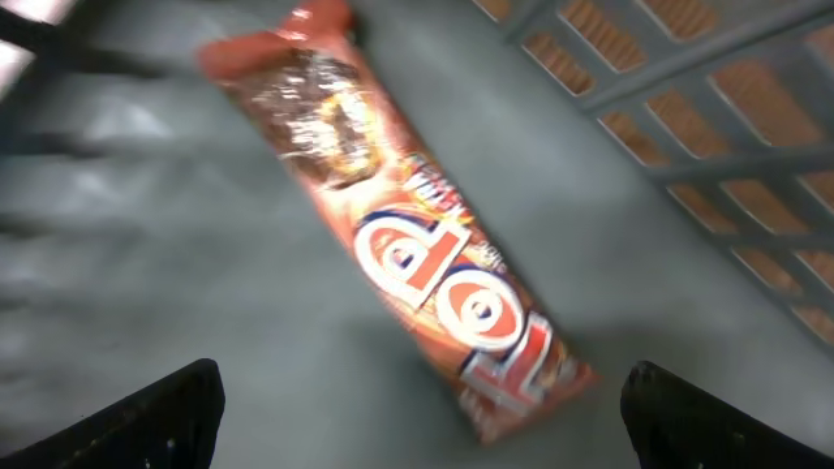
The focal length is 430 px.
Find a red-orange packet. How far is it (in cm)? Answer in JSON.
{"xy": [293, 73], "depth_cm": 13.4}
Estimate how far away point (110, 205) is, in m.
0.15
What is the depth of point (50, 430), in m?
0.15
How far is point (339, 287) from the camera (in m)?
0.16
